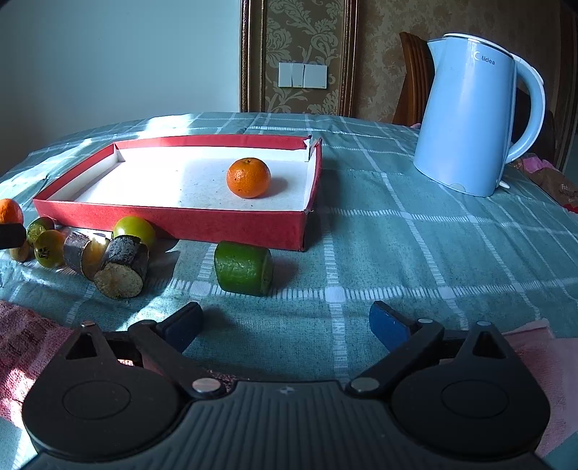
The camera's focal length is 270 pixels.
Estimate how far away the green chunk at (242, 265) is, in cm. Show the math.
Actual size ≈ 3.1 cm
Endpoints: (239, 293), (246, 244)
Size in the image = sqrt((246 - 239)^2 + (293 - 244)^2) = 49 px
Distance = focal length * actual size / size in the image = 270 * 3.1 / 49 = 17.1 cm
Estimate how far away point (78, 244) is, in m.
0.156
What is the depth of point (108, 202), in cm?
26.2
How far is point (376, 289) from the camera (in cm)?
17.8
